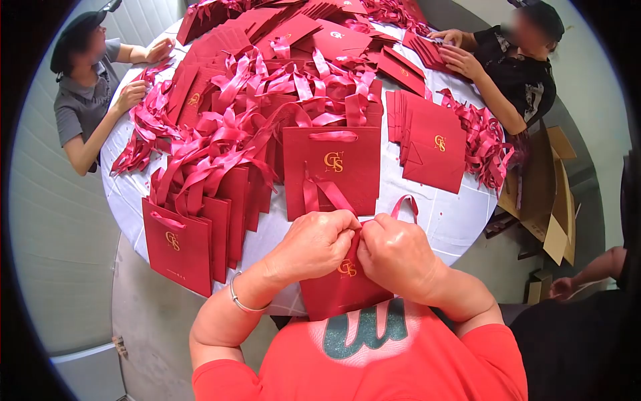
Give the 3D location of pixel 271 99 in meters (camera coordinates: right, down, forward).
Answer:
(-0.079, -0.153, 0.268)

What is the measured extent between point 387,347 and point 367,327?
1.73 inches

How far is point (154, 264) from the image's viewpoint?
0.25 meters

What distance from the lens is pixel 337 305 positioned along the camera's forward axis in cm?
27.5

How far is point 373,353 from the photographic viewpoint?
0.20 metres

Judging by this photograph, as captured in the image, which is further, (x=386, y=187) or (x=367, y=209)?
(x=386, y=187)

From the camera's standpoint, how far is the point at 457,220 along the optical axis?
0.35 metres

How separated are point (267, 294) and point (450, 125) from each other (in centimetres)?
43.8

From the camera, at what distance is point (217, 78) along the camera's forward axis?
275 millimetres

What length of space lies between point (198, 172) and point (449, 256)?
0.42 meters

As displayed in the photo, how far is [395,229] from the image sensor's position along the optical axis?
204 millimetres

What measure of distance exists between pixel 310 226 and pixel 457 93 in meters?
0.58

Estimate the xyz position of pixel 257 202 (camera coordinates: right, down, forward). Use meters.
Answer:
(-0.098, -0.001, 0.286)

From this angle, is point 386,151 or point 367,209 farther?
point 386,151

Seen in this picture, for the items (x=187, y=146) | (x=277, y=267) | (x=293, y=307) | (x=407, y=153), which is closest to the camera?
(x=277, y=267)

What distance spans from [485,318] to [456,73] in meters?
0.69

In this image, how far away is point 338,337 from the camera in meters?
0.22

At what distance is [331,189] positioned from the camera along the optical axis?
0.970ft

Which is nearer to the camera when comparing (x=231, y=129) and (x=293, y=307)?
(x=231, y=129)

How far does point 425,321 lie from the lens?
0.21 m

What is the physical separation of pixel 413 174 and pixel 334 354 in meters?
0.32

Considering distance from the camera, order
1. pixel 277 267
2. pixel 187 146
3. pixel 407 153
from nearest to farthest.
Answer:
pixel 277 267
pixel 187 146
pixel 407 153

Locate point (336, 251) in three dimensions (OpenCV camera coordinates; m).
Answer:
(0.011, 0.051, 0.214)
